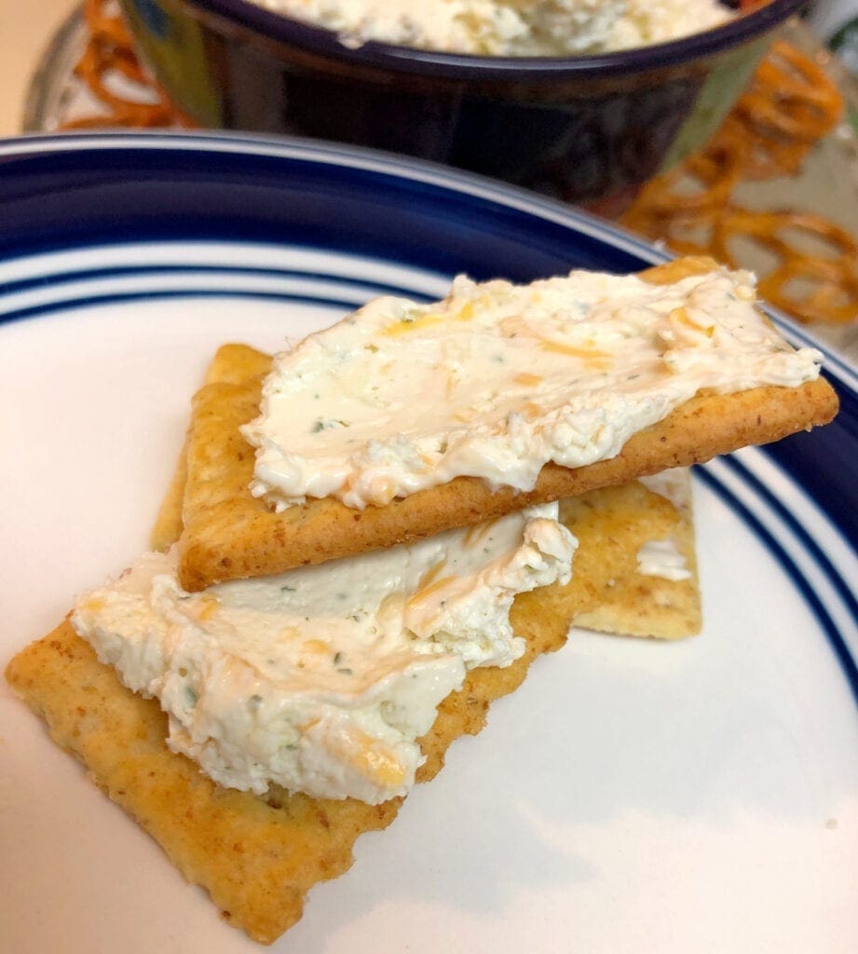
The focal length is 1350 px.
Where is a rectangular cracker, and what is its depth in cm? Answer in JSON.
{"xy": [446, 507], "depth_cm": 13.6}
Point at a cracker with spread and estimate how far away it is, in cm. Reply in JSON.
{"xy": [484, 411], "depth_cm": 14.1}
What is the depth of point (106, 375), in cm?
16.8
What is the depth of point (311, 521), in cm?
13.5
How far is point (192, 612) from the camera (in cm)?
13.7
